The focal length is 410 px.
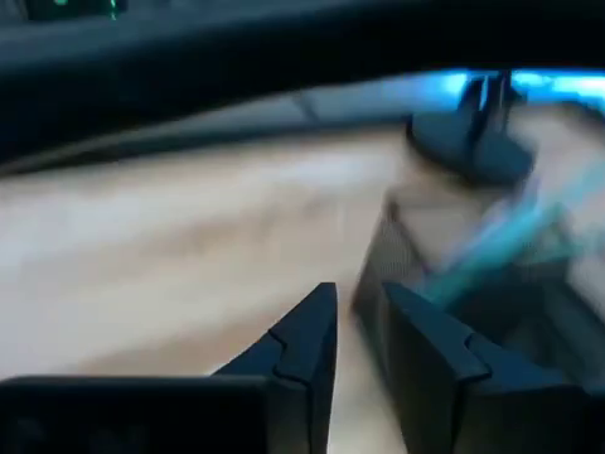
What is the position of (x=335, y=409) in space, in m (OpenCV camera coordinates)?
(0.019, 0.103, 0.229)

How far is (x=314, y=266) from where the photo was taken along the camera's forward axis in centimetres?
30.9

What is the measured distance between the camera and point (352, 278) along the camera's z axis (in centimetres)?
30.5

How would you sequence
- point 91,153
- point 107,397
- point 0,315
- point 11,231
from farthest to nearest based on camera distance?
point 91,153 → point 11,231 → point 0,315 → point 107,397

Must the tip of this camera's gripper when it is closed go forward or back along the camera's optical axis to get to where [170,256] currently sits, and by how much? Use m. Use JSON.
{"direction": "forward", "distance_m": 0.189}

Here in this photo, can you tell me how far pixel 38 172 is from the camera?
34.5 centimetres

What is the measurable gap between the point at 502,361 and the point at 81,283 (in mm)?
272

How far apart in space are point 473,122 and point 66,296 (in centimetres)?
43.3

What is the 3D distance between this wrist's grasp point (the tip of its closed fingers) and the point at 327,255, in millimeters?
211

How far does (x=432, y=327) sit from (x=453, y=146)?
0.395 meters

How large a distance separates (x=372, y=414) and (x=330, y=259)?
0.396 ft

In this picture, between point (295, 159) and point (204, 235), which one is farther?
point (295, 159)

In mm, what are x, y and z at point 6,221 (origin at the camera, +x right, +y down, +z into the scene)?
(-212, -4, 301)

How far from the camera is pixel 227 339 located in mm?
253

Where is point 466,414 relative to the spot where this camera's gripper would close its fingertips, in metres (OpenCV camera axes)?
(0.007, 0.006, -0.055)

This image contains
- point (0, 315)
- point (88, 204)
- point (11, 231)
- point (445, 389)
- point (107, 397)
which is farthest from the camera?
point (88, 204)

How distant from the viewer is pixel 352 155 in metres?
0.435

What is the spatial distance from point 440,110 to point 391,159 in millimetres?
112

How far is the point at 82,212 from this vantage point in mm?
317

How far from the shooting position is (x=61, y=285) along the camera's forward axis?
267 millimetres

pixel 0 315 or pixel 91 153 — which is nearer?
pixel 0 315

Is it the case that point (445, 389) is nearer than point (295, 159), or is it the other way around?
point (445, 389)

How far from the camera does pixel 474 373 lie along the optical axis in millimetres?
58

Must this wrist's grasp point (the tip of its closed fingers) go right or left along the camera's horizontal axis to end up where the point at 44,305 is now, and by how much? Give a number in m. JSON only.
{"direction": "left", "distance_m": 0.173}

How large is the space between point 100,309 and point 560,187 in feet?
1.541

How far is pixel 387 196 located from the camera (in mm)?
388

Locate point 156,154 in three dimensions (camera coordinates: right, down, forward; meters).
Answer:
(-0.134, -0.067, 0.385)
